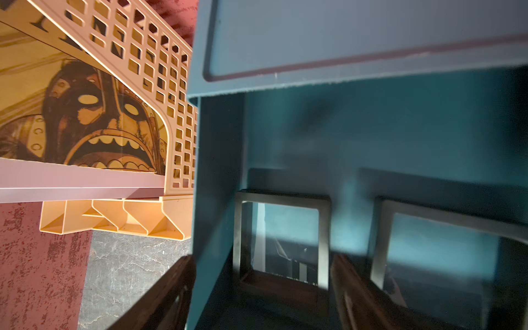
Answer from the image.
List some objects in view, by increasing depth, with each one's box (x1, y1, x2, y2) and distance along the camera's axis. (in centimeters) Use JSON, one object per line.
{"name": "gray rectangular frame", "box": [370, 200, 528, 330], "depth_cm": 10.9}
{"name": "gray rectangular frame", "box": [233, 190, 331, 293], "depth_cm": 14.4}
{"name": "beige plastic organizer", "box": [29, 0, 197, 240], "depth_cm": 23.8}
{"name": "beige plastic basket", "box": [29, 0, 197, 196], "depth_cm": 23.8}

